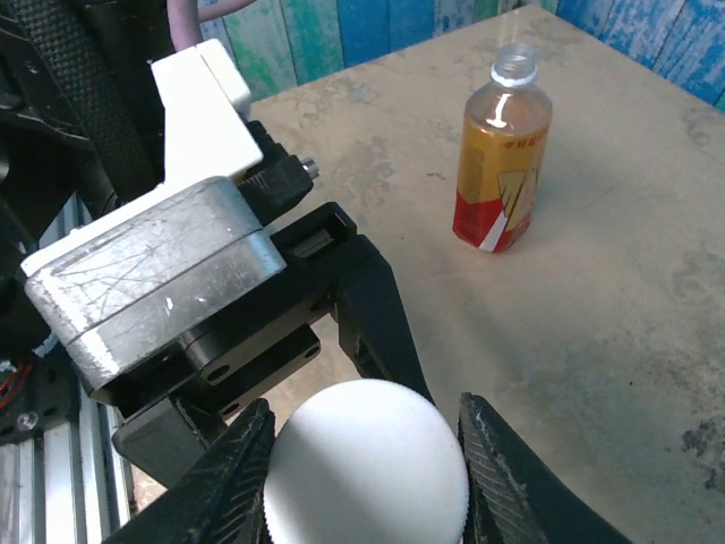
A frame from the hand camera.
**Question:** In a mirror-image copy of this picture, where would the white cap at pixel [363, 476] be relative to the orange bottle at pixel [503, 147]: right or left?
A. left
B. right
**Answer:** B

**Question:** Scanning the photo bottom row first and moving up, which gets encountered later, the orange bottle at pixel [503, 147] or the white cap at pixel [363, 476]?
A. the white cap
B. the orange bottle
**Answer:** B

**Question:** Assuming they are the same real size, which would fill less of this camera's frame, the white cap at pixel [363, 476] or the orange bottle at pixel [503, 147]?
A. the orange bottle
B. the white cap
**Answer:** A

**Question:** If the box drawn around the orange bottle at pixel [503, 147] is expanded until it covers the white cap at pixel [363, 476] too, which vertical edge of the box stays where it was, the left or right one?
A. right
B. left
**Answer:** A

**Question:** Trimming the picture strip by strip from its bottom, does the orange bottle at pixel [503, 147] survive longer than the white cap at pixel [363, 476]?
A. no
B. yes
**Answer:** B

